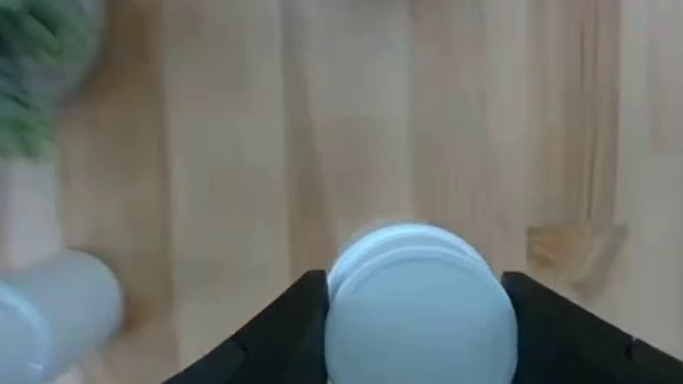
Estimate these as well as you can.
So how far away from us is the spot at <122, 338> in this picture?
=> 21.4 cm
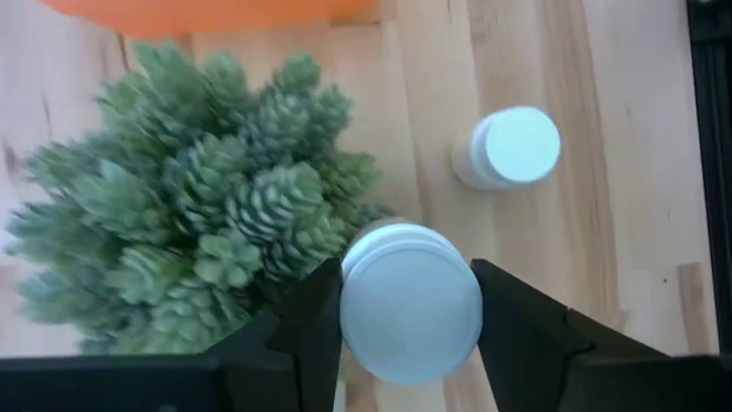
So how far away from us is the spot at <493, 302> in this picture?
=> 8.6 cm
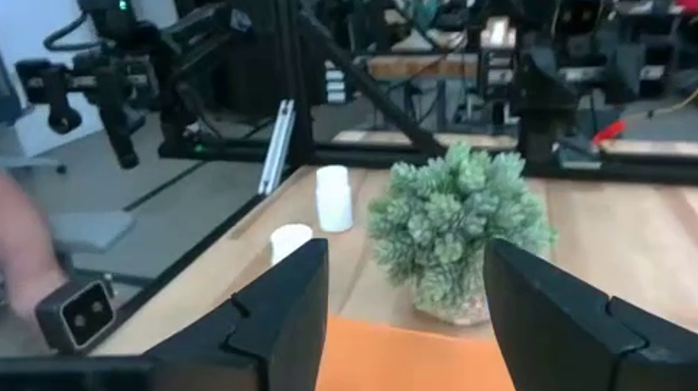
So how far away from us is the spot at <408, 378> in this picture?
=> 30.7 cm
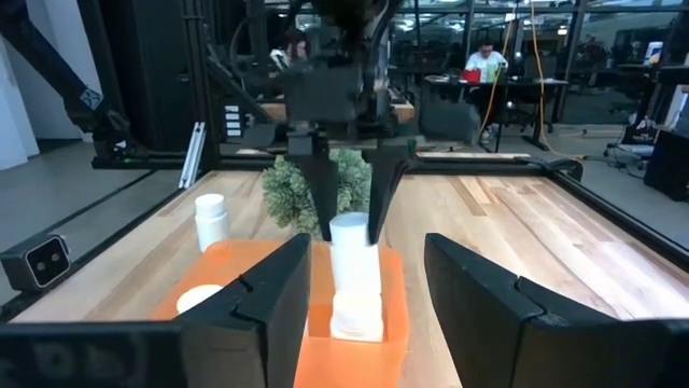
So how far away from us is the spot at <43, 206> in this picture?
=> 279.3 cm
